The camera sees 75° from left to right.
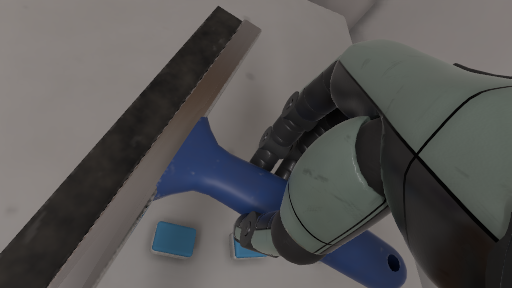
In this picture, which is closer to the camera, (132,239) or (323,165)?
(323,165)

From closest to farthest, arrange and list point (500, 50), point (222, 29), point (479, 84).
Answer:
point (479, 84)
point (222, 29)
point (500, 50)

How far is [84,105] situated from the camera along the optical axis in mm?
332

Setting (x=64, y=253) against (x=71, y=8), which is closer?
(x=64, y=253)

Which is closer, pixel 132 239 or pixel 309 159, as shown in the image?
pixel 309 159

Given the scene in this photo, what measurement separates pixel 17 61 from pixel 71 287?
0.283 m

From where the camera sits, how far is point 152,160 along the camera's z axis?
6.60 inches

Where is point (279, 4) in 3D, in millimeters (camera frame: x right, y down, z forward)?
(41, -243, 582)

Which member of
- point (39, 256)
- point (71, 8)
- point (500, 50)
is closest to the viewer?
point (39, 256)

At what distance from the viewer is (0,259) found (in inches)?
5.05

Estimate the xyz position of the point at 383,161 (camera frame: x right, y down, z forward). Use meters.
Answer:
(0.030, 0.004, 0.078)

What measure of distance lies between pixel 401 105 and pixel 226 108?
1.135ft

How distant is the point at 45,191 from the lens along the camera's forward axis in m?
0.281

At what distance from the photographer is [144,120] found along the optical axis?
18.1 centimetres

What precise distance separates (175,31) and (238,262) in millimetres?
298

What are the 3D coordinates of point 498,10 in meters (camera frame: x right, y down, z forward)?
(0.336, -0.185, 0.463)

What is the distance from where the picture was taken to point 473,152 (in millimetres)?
59

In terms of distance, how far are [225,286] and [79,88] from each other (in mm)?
243

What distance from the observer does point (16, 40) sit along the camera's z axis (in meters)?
0.331

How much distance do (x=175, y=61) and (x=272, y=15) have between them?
39.2cm

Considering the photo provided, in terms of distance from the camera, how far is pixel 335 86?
0.121 meters

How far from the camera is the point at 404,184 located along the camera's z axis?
0.227 ft

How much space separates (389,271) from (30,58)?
1.194 ft
